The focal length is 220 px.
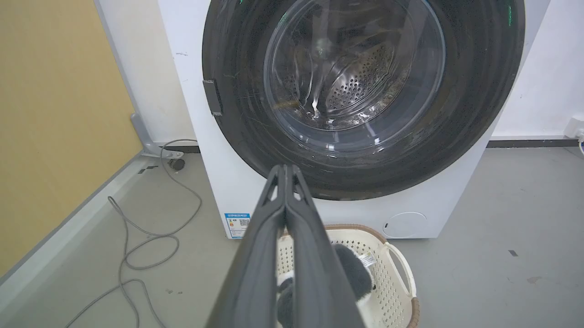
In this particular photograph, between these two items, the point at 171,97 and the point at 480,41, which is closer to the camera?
the point at 480,41

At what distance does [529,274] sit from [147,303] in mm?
1010

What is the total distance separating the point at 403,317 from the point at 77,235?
3.340 ft

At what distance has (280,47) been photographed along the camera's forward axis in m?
0.39

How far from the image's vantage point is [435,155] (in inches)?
16.24

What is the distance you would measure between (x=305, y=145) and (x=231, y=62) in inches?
8.45

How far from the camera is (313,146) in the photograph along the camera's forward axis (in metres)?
0.48

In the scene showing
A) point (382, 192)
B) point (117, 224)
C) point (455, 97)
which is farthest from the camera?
point (117, 224)

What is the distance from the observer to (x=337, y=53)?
0.41 metres

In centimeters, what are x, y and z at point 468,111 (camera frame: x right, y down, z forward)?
(30.2, -8.1, 36.4)

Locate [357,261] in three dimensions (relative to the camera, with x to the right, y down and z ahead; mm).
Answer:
(150, 227, 490)

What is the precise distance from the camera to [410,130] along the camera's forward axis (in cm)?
42.1

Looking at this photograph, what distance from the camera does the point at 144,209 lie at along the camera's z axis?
33.64 inches

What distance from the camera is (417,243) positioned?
0.66m

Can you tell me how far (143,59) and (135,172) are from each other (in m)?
0.52

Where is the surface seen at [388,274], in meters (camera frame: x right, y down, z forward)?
(0.212, 0.248, 0.467)

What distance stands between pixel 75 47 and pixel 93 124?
269mm

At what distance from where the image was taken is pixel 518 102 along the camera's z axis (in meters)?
0.90

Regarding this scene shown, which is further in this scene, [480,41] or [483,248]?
[483,248]

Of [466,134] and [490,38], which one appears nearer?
[490,38]

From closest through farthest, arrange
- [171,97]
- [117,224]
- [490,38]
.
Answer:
[490,38], [117,224], [171,97]

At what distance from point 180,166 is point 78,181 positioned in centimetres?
37.4

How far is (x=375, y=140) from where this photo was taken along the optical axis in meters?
0.47
